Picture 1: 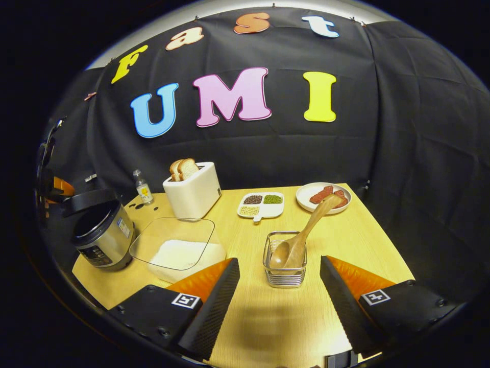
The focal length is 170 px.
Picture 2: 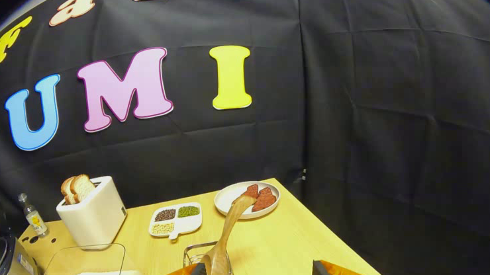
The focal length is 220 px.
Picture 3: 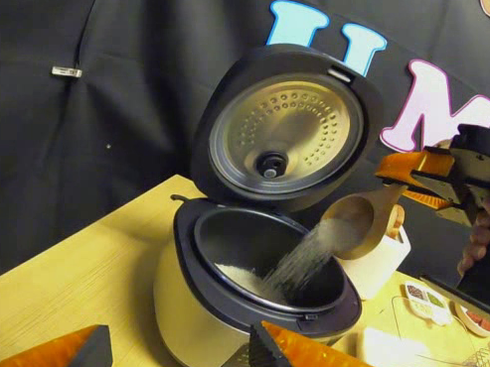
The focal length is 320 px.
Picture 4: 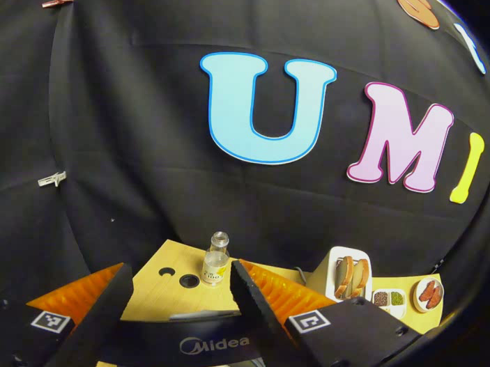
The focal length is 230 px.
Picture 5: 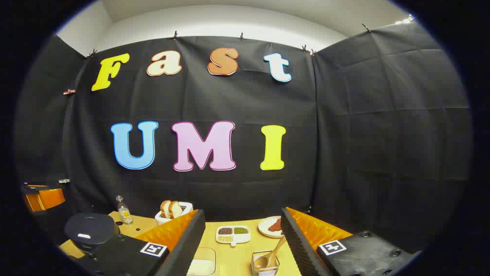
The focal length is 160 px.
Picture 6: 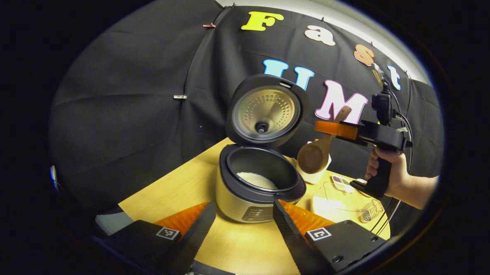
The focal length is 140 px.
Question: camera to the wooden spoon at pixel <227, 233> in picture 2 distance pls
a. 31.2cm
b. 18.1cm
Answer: a.

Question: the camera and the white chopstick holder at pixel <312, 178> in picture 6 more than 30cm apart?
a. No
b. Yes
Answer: b.

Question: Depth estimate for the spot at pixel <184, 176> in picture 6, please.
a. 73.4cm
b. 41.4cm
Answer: b.

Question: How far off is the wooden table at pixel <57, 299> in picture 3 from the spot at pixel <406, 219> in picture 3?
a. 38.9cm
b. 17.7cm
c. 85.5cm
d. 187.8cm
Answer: c.

